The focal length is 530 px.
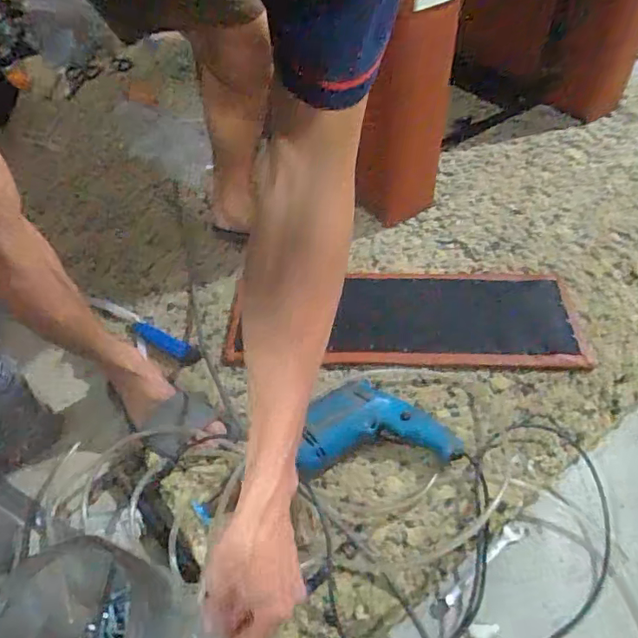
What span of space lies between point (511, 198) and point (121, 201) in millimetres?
906

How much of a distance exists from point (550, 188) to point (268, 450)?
110.2 centimetres

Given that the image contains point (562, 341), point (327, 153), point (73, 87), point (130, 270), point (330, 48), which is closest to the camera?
point (330, 48)

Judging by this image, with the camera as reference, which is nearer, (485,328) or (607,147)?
(485,328)

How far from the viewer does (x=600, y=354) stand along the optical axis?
2.985 feet

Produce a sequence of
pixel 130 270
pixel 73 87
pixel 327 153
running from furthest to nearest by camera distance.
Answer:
1. pixel 73 87
2. pixel 130 270
3. pixel 327 153

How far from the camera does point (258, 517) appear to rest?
16.06 inches

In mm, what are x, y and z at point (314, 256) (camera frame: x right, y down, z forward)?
(-4, -47, 391)

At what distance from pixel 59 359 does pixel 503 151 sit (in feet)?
3.789

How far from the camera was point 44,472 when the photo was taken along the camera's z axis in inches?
32.96

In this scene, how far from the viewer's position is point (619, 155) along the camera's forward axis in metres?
1.349

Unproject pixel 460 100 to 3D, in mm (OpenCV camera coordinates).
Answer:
(393, -607, 1465)

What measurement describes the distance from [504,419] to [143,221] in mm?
864

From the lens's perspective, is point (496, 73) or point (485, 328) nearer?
point (485, 328)

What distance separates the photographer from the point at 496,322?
971mm

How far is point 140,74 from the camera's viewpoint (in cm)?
175.0

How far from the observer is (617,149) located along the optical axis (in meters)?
1.360

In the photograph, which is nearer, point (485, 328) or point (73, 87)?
point (485, 328)

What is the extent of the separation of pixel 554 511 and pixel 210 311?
0.672 meters

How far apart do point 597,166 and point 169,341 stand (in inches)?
42.70

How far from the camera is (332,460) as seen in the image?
2.528 feet

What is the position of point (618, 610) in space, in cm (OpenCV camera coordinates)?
(38.9, 37.8, 68.5)

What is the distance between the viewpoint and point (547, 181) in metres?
1.264
